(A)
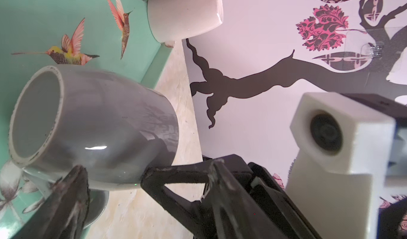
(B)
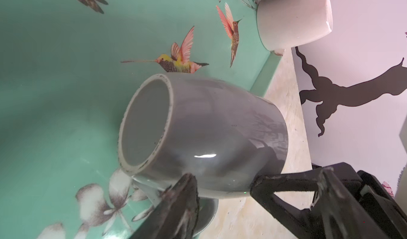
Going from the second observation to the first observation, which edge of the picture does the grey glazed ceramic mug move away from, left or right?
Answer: right
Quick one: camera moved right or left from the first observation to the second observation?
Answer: left
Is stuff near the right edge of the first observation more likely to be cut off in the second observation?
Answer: yes
